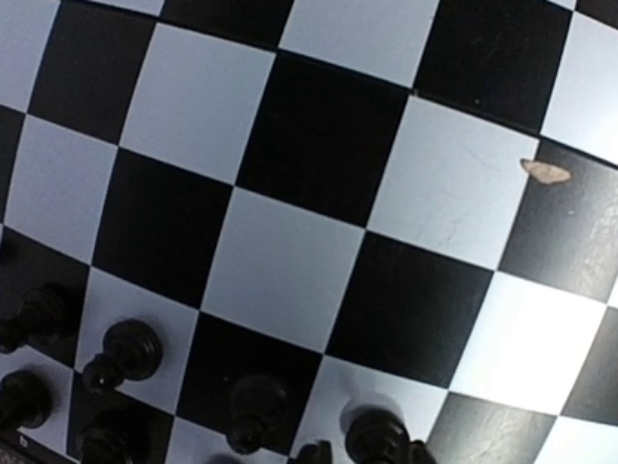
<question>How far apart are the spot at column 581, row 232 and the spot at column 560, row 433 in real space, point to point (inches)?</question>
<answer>Around 2.1 inches.</answer>
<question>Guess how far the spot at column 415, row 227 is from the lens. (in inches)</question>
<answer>Around 4.4 inches.</answer>
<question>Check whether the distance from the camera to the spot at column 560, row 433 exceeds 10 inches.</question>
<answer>No.</answer>
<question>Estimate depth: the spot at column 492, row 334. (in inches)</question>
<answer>Around 4.5 inches.</answer>
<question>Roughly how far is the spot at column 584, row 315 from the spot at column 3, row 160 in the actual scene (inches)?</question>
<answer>Around 6.2 inches.</answer>
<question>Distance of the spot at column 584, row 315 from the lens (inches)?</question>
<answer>Around 4.3 inches.</answer>
